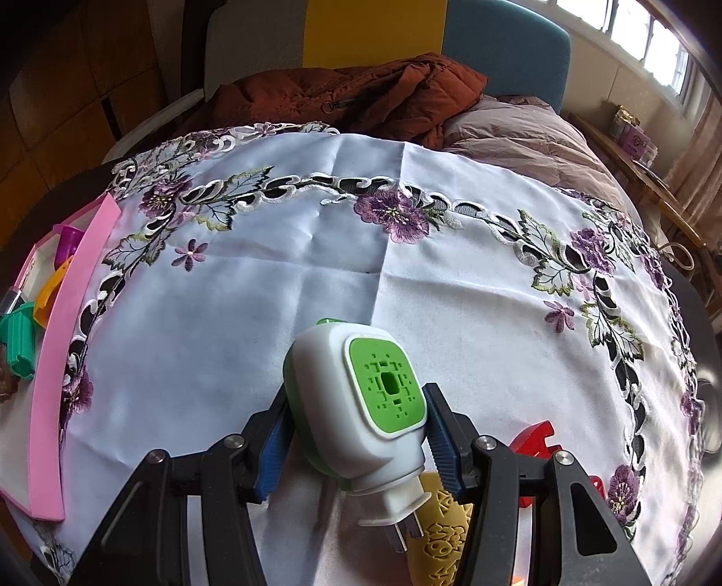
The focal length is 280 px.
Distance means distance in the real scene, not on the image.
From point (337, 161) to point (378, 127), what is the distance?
0.265m

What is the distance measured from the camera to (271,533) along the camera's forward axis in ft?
0.310

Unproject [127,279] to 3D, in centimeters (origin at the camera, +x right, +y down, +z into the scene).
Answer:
(-18.5, -2.9, 16.3)

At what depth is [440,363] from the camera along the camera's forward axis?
0.144 m

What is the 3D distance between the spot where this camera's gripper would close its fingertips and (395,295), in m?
0.061

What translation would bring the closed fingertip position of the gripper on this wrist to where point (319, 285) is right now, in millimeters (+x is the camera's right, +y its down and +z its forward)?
(-25, -55, 34)

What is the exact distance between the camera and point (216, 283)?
0.523 ft

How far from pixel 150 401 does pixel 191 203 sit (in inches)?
6.81

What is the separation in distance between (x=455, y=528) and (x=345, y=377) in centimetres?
7.8

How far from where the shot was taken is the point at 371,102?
39.7 cm

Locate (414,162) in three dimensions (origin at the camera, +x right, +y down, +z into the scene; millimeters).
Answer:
(53, -149, 237)

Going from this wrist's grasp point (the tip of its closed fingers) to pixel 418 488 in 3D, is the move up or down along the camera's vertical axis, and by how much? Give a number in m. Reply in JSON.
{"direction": "down", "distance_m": 0.028}

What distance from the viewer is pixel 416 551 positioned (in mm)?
80

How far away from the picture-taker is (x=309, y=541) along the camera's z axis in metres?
0.094

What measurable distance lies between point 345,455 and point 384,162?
247 mm

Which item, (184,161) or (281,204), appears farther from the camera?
(184,161)

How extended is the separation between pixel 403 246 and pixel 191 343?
0.148 meters

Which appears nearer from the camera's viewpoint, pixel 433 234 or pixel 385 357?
pixel 385 357

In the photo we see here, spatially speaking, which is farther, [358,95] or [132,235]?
[358,95]

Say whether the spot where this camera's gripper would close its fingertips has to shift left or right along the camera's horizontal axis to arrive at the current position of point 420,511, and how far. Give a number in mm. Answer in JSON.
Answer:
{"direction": "right", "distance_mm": 23}

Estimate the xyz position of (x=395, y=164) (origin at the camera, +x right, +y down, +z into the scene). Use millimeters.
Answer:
(34, -143, 233)

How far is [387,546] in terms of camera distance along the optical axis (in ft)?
0.310

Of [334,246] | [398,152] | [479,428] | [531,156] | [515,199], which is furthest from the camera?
[531,156]

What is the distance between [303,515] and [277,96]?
0.663 m

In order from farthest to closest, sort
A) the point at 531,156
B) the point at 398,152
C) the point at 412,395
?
the point at 531,156, the point at 398,152, the point at 412,395

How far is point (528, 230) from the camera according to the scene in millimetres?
204

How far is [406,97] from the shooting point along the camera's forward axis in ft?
1.248
